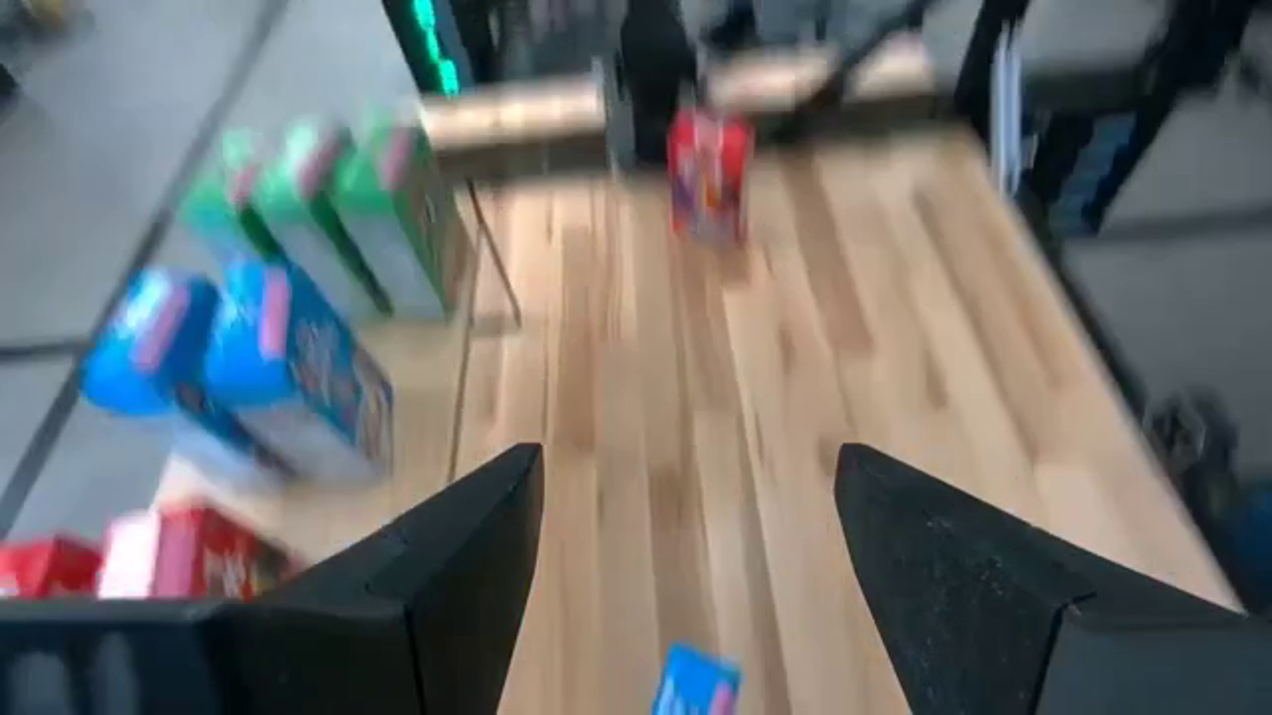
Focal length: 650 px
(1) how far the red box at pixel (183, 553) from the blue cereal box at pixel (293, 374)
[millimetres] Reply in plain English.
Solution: About 95 millimeters.
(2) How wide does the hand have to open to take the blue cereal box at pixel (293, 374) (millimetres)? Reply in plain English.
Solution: About 81 millimeters, judging by the image.
